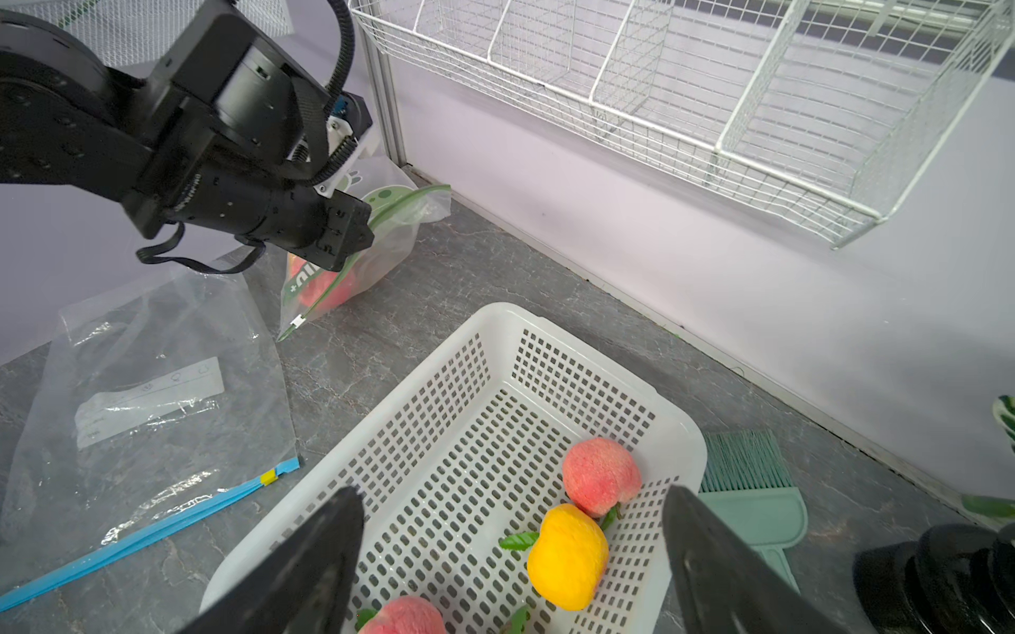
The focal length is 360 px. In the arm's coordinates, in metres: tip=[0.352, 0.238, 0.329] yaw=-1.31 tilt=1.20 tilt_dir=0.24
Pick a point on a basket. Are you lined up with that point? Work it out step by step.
Basket: pixel (494, 314)
Where the gripper would land if it went straight down: (495, 613)
Gap right in the image ≈ -0.011 m
Gap up in the image ≈ 0.247 m
Image right, in the arm's axes = (cos(yaw), sin(yaw)) = (cos(-1.31), sin(-1.31)) = (0.258, -0.966)
Image up, in the arm's axes = (-sin(yaw), cos(yaw)) = (0.966, 0.258)
Move = gap right × image right + gap up × image up = -0.011 × (0.258, -0.966) + 0.247 × (0.966, 0.258) = (0.236, 0.074) m
New position = tip + move = (0.352, 0.238) + (0.236, 0.074) = (0.588, 0.312) m
Length of the move = √(0.236² + 0.074²) = 0.247 m
Lined up (within 0.02 m)? 0.247 ≥ 0.02, so no
